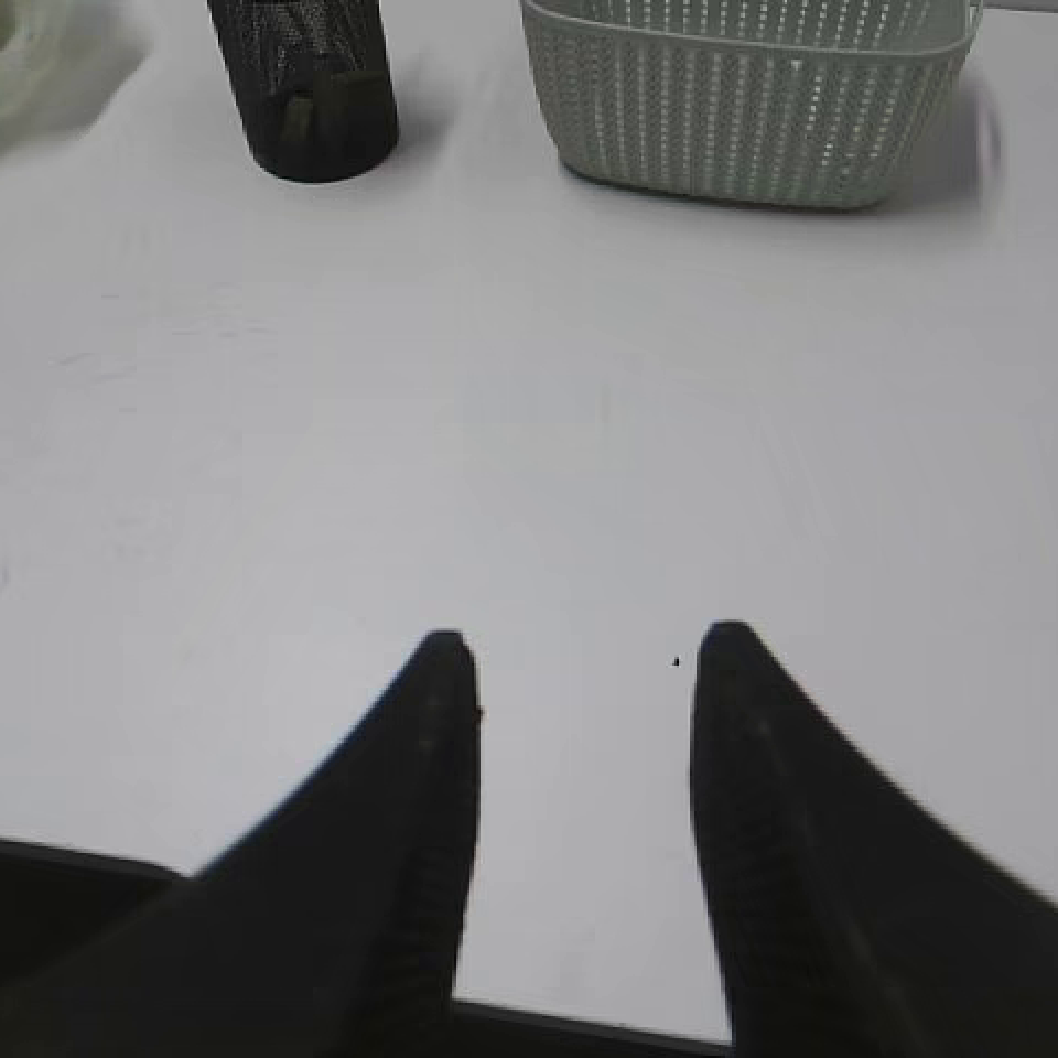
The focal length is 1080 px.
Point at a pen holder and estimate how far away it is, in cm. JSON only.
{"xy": [303, 84], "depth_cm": 49.4}
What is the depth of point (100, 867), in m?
0.33
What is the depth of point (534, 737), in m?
0.35
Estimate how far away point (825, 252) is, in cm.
49.8
